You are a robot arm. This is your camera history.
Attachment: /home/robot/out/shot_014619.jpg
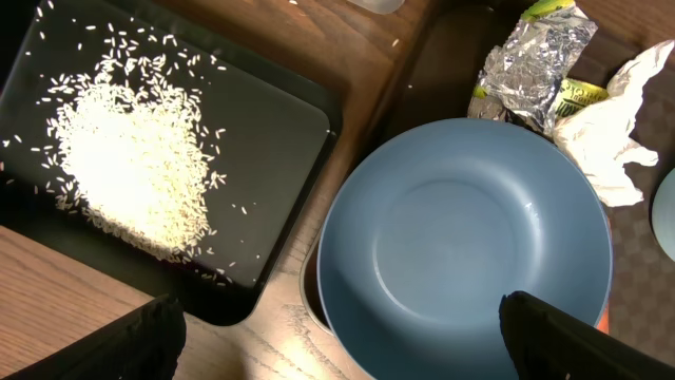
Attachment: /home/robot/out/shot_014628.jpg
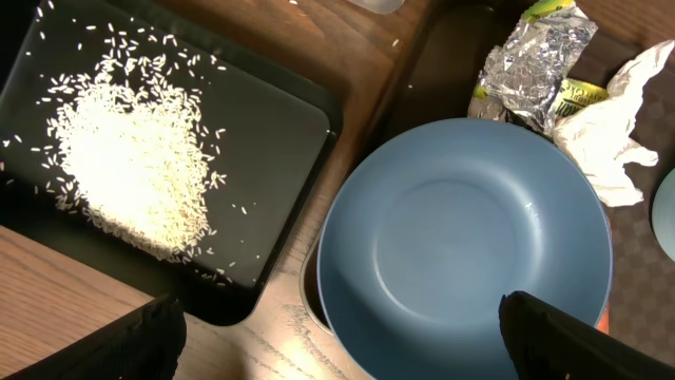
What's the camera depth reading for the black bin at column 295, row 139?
about 275 millimeters
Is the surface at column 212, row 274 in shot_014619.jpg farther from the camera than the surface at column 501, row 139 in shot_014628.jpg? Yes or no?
yes
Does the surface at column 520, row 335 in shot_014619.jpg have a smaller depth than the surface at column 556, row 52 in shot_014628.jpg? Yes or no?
yes
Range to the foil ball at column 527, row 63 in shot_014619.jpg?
about 237 millimeters
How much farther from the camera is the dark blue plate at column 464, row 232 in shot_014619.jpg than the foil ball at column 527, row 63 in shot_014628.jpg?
41 millimeters
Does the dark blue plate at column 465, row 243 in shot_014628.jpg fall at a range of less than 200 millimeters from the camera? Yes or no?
no
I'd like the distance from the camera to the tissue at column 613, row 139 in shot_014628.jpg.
about 246 millimeters
